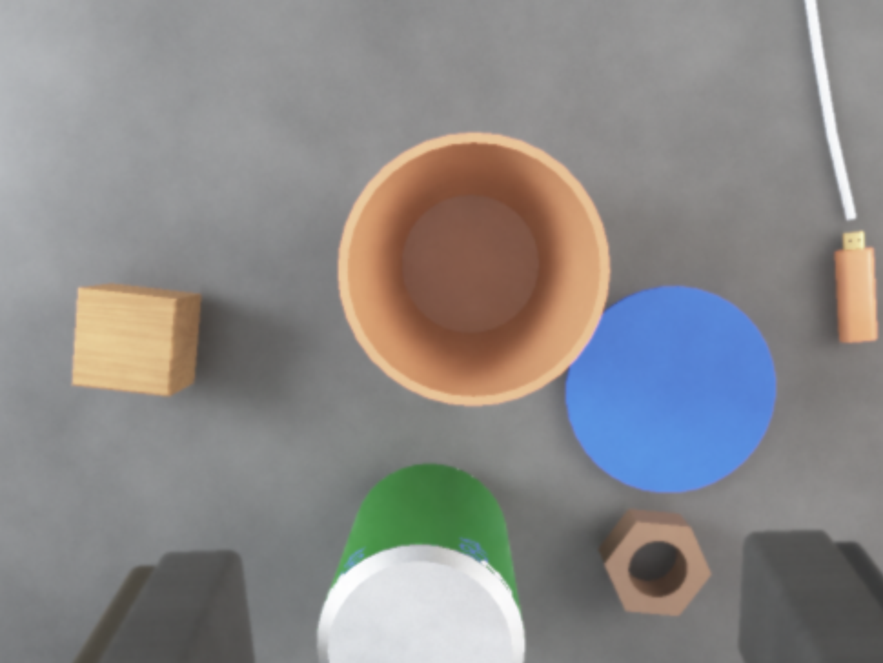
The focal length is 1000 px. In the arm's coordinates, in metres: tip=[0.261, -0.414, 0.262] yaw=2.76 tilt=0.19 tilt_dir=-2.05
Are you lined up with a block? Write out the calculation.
Block: pixel (135, 339)
Where the gripper would land: (466, 337)
Gap right in the picture: about -0.128 m
Gap up in the picture: about 0.008 m
Picture right, in the arm's axes = (cos(yaw), sin(yaw)) = (cos(2.76), sin(2.76)) = (-0.928, 0.372)
Picture up, in the arm's axes = (-sin(yaw), cos(yaw)) = (-0.372, -0.928)
Move = gap right * picture right + gap up * picture up = -0.128 * (-0.928, 0.372) + 0.008 * (-0.372, -0.928) = (0.116, -0.055) m
New position = tip + move = (0.261, -0.414) + (0.116, -0.055) = (0.377, -0.469) m
Distance to move = sqrt(0.116^2 + (-0.055)^2) = 0.128 m
Lined up (within 0.02 m)? 0.128 >= 0.02, so no
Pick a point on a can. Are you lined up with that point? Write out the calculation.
Can: pixel (423, 609)
Where the gripper would land: (466, 337)
Gap right in the picture: about -0.017 m
Gap up in the picture: about -0.073 m
Picture right, in the arm's axes = (cos(yaw), sin(yaw)) = (cos(2.76), sin(2.76)) = (-0.928, 0.372)
Picture up, in the arm's axes = (-sin(yaw), cos(yaw)) = (-0.372, -0.928)
Move = gap right * picture right + gap up * picture up = -0.017 * (-0.928, 0.372) + (-0.073) * (-0.372, -0.928) = (0.043, 0.061) m
New position = tip + move = (0.261, -0.414) + (0.043, 0.061) = (0.304, -0.353) m
Distance to move = sqrt(0.043^2 + 0.061^2) = 0.075 m
Lined up (within 0.02 m)? 0.075 >= 0.02, so no
